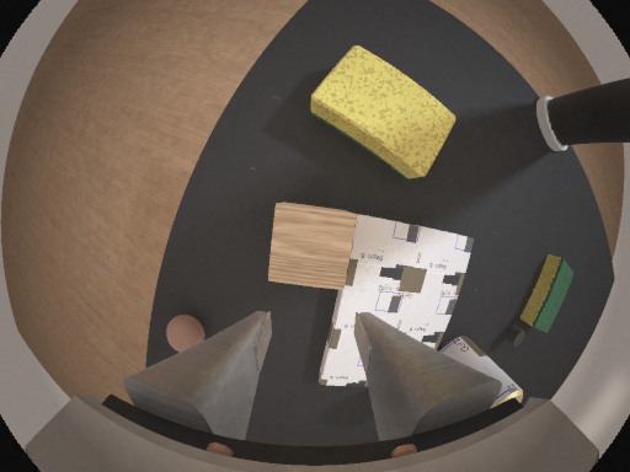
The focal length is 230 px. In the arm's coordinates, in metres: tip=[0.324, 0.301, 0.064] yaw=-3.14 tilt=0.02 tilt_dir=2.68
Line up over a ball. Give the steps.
Ball: pixel (185, 332)
Going straight down, the gripper lands at: (311, 282)
Offset right in the image ≈ -0.123 m
Offset up in the image ≈ -0.067 m
Image right, in the arm's axes = (cos(yaw), sin(yaw)) = (cos(-3.14), sin(-3.14)) = (-1.000, -0.002)
Image up, in the arm's axes = (-sin(yaw), cos(yaw)) = (0.002, -1.000)
Move = offset right × image right + offset up × image up = -0.123 × (-1.000, -0.002) + (-0.067) × (0.002, -1.000) = (0.123, 0.067) m
New position = tip + move = (0.324, 0.301) + (0.123, 0.067) = (0.447, 0.368) m
Length of the move = √(0.123² + 0.067²) = 0.140 m
Lined up to begin with (within 0.02 m)? 0.140 ≥ 0.02, so no
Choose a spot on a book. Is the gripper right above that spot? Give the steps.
Book: pixel (394, 289)
Going straight down, the gripper lands at: (311, 282)
Offset right in the image ≈ 0.077 m
Offset up in the image ≈ -0.023 m
Image right, in the arm's axes = (cos(yaw), sin(yaw)) = (cos(-3.14), sin(-3.14)) = (-1.000, -0.002)
Image up, in the arm's axes = (-sin(yaw), cos(yaw)) = (0.002, -1.000)
Move = offset right × image right + offset up × image up = 0.077 × (-1.000, -0.002) + (-0.023) × (0.002, -1.000) = (-0.077, 0.023) m
New position = tip + move = (0.324, 0.301) + (-0.077, 0.023) = (0.247, 0.324) m
Length of the move = √((-0.077)² + 0.023²) = 0.080 m
Lined up (within 0.02 m)? 0.080 ≥ 0.02, so no
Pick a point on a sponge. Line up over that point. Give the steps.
Sponge: pixel (383, 112)
Going straight down, the gripper lands at: (311, 282)
Offset right in the image ≈ 0.054 m
Offset up in the image ≈ 0.129 m
Image right, in the arm's axes = (cos(yaw), sin(yaw)) = (cos(-3.14), sin(-3.14)) = (-1.000, -0.002)
Image up, in the arm's axes = (-sin(yaw), cos(yaw)) = (0.002, -1.000)
Move = offset right × image right + offset up × image up = 0.054 × (-1.000, -0.002) + 0.129 × (0.002, -1.000) = (-0.054, -0.129) m
New position = tip + move = (0.324, 0.301) + (-0.054, -0.129) = (0.270, 0.172) m
Length of the move = √((-0.054)² + (-0.129)²) = 0.140 m
Lined up to begin with (within 0.02 m)? 0.140 ≥ 0.02, so no
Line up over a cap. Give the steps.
Cap: pixel (513, 334)
Going straight down, the gripper lands at: (311, 282)
Offset right in the image ≈ 0.296 m
Offset up in the image ≈ -0.116 m
Image right, in the arm's axes = (cos(yaw), sin(yaw)) = (cos(-3.14), sin(-3.14)) = (-1.000, -0.002)
Image up, in the arm's axes = (-sin(yaw), cos(yaw)) = (0.002, -1.000)
Move = offset right × image right + offset up × image up = 0.296 × (-1.000, -0.002) + (-0.116) × (0.002, -1.000) = (-0.296, 0.115) m
New position = tip + move = (0.324, 0.301) + (-0.296, 0.115) = (0.028, 0.416) m
Length of the move = √((-0.296)² + 0.115²) = 0.318 m
Lined up to begin with (within 0.02 m)? 0.318 ≥ 0.02, so no
